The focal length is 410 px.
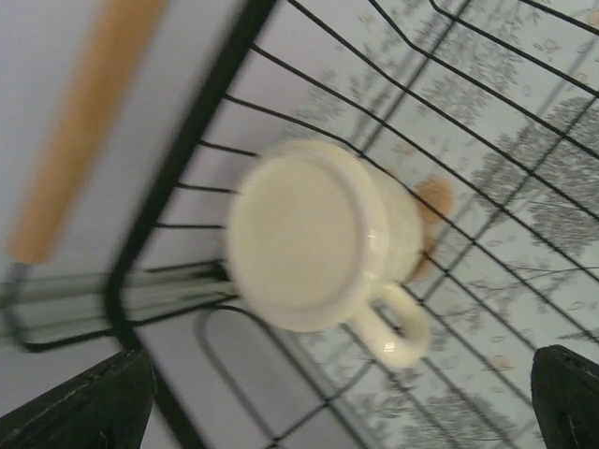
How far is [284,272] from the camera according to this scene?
0.22m

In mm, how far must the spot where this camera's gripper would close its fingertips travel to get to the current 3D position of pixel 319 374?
252

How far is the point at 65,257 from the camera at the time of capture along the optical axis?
11.42 inches

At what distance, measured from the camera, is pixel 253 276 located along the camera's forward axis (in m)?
0.23

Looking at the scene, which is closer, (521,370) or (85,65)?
(85,65)

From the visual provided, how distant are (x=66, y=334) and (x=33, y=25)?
0.20 metres

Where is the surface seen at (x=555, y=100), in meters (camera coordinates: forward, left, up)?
(0.237, -0.159, 0.077)

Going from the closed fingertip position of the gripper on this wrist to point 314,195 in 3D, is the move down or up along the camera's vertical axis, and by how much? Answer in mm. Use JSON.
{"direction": "up", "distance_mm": 49}

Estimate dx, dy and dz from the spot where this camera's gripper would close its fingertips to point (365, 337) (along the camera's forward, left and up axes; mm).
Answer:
(107, -24, -22)

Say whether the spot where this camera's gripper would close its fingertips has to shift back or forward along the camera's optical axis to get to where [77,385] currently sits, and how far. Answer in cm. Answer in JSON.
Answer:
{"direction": "back", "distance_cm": 1.9}

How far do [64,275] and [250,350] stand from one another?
0.15m

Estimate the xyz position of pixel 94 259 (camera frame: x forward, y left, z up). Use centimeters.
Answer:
(30.9, 15.0, -2.6)

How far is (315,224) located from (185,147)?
0.07 metres

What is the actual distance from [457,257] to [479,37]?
0.15 meters

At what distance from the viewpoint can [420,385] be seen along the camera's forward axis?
284 millimetres

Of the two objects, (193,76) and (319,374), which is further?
(319,374)

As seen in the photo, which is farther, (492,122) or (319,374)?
(319,374)

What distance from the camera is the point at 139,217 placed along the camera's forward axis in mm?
212

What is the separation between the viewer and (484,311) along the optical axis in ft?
0.85

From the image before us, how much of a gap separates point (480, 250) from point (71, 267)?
11.22 inches

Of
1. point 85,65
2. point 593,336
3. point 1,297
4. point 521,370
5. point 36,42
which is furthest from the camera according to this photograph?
point 1,297

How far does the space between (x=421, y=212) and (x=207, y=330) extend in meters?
0.20

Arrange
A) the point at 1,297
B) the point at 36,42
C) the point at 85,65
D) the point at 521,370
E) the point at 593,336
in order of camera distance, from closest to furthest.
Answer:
the point at 85,65 < the point at 36,42 < the point at 593,336 < the point at 521,370 < the point at 1,297

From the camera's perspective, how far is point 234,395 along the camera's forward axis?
317 mm

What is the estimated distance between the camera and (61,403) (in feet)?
0.23

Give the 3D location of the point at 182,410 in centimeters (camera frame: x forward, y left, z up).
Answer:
(20.4, 5.7, -9.2)

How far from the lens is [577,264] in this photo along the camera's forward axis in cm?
23.0
